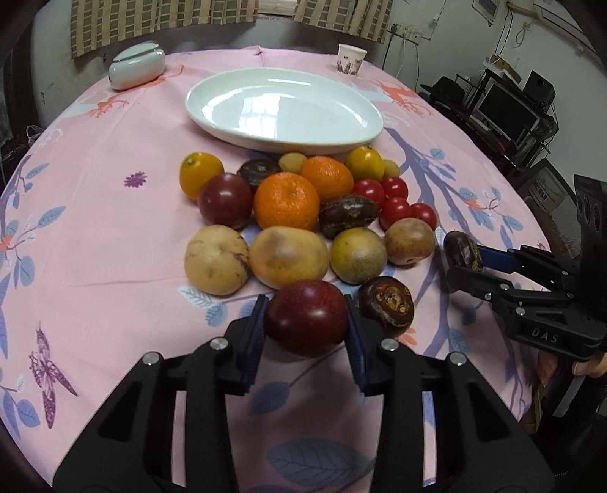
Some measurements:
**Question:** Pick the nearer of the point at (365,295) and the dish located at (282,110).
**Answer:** The point at (365,295)

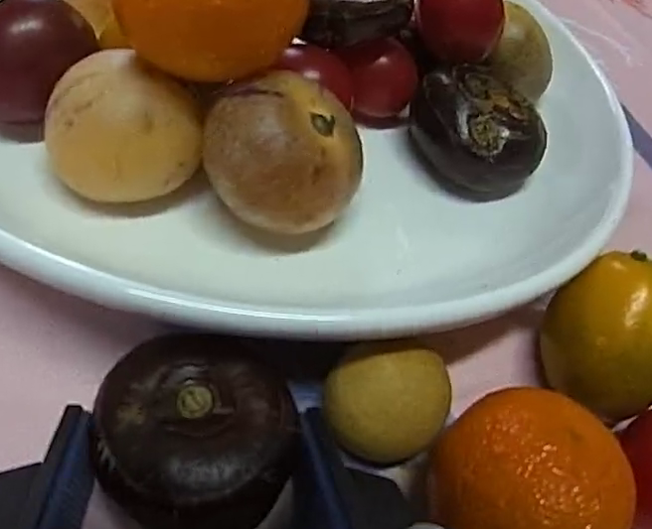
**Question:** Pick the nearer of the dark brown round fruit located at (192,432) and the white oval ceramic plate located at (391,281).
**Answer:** The dark brown round fruit

